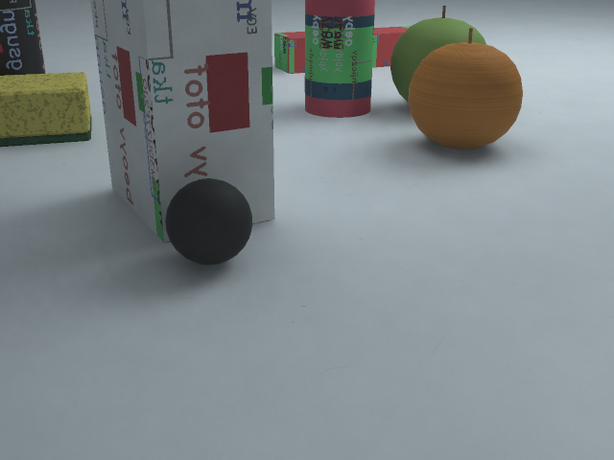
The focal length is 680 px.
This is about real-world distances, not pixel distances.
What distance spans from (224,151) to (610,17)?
1185 mm

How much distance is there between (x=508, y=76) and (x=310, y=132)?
155 mm

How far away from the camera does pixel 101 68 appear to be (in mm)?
379

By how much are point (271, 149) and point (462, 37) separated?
10.70 inches

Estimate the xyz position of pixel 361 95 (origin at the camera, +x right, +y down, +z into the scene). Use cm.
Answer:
(4.6, -11.4, 57.6)

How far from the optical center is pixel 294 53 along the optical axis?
74.9 cm

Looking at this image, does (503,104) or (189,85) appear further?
(503,104)

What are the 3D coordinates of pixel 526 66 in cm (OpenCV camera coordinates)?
(25.8, -19.3, 80.5)

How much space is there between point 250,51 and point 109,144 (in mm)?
117

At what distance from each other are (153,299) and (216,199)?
0.166 feet

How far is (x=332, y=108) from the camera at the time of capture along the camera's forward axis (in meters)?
0.574

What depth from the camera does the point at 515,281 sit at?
1.003 feet

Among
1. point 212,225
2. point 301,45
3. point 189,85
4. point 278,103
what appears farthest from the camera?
point 301,45

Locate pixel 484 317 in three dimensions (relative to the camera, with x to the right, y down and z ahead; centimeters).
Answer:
(7.2, 3.6, 27.6)

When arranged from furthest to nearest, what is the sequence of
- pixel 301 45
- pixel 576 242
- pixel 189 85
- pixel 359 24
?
1. pixel 301 45
2. pixel 359 24
3. pixel 576 242
4. pixel 189 85

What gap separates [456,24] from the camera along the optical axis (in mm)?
561

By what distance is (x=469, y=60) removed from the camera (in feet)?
1.485

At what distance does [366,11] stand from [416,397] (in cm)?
39.8

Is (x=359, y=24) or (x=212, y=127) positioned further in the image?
(x=359, y=24)

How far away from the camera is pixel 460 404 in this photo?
0.225 metres

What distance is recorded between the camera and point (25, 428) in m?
0.213

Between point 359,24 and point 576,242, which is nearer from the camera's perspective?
point 576,242

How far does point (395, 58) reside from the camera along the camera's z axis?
0.578 m
